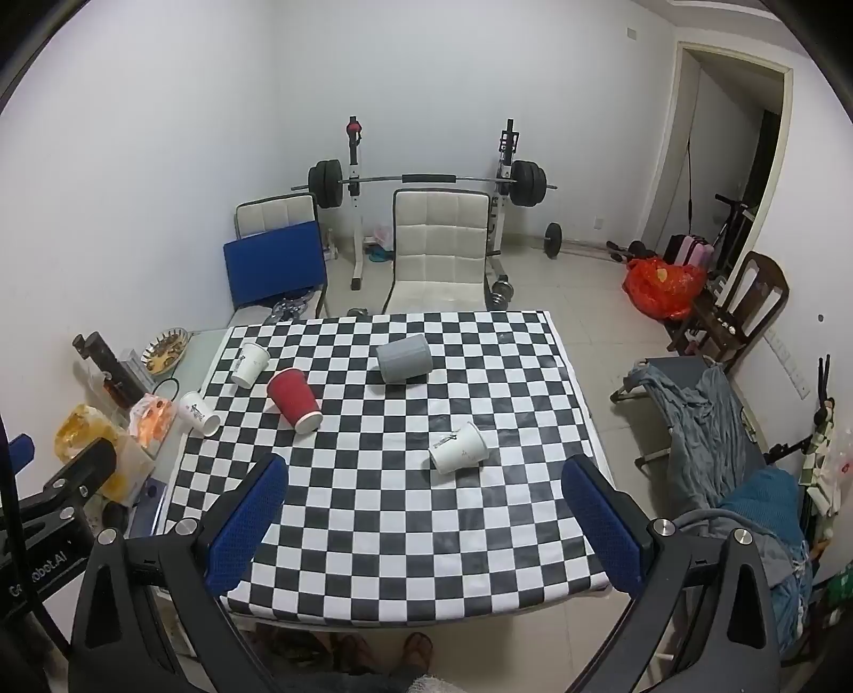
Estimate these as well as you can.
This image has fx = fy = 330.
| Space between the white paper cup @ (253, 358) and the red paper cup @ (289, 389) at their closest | 91 millimeters |
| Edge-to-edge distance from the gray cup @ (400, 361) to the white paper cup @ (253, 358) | 266 millimeters |
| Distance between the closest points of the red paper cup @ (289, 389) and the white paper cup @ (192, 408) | 137 millimeters |
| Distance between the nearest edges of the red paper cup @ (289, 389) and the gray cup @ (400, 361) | 142 millimeters |
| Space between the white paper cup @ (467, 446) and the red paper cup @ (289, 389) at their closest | 221 millimeters |
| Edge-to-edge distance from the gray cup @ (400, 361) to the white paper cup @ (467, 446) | 162 millimeters |
